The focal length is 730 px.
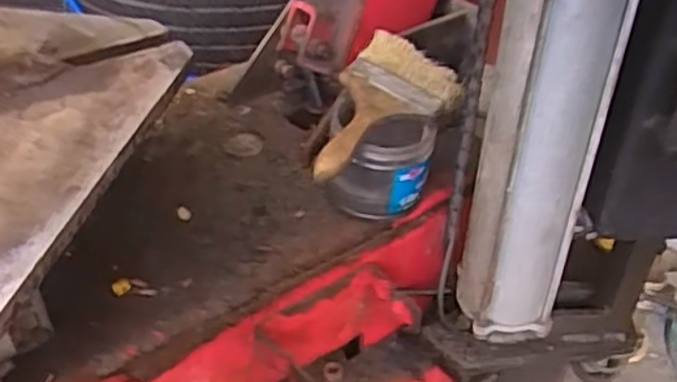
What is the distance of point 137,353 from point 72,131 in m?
0.198

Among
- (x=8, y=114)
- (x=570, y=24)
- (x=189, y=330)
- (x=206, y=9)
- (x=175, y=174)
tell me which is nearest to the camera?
(x=570, y=24)

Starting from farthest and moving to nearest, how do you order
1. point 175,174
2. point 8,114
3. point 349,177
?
point 175,174
point 349,177
point 8,114

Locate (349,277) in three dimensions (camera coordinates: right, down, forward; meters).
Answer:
(0.011, 0.090, 0.765)

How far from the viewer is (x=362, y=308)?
2.705 ft

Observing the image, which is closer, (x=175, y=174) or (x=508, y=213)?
(x=508, y=213)

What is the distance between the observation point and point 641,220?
64.2 centimetres

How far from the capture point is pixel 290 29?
0.825m

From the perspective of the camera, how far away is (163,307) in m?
0.660

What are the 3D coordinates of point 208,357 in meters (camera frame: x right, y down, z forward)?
(-0.122, 0.157, 0.687)

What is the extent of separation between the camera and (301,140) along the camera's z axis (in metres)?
0.837

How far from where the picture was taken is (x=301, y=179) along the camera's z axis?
2.634 feet

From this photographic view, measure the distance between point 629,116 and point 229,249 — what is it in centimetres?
38.2

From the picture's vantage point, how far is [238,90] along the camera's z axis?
0.972 meters

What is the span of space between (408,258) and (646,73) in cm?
34.5

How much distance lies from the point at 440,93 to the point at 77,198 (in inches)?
14.26

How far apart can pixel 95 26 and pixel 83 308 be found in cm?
27.5

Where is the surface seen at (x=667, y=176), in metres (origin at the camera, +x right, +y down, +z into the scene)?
(0.259, -0.011, 0.582)

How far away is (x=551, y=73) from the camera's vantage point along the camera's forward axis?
552mm

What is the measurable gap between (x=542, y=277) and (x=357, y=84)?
255mm

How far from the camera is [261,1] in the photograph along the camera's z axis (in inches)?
47.79

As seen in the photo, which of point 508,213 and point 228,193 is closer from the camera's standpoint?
point 508,213
